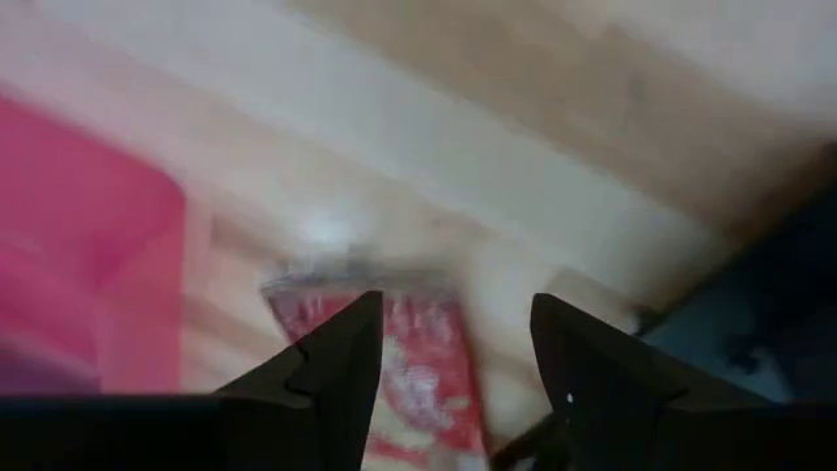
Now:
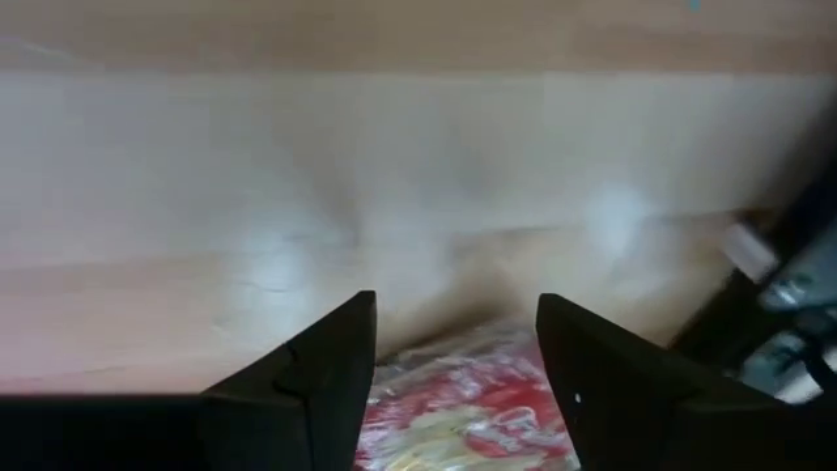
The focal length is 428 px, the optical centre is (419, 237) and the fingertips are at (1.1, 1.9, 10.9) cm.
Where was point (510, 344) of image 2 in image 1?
[441, 299]
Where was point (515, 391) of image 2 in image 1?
[434, 349]
